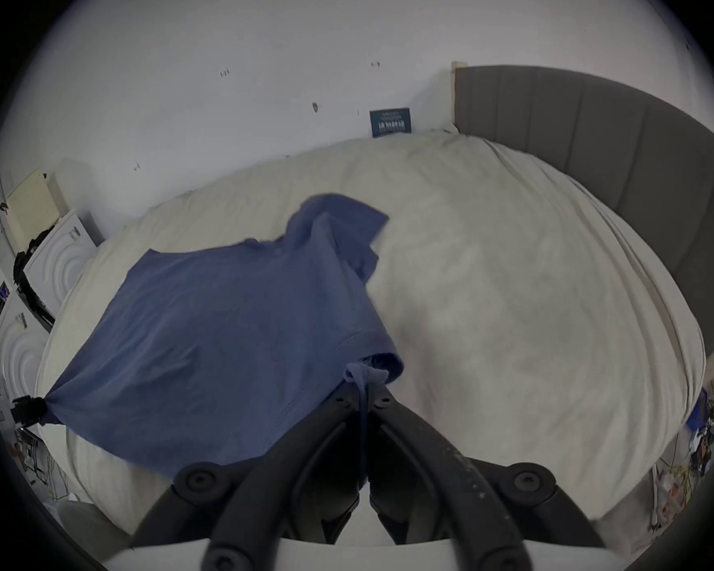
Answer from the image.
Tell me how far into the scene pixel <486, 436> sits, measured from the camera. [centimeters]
Around 13.9 cm
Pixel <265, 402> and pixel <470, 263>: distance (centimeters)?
Around 26.8 cm
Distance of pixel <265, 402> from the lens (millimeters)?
Around 184 mm
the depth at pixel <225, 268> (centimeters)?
Around 31.8 cm
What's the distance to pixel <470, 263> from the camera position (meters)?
Around 0.258 m
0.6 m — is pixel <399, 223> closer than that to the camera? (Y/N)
Y
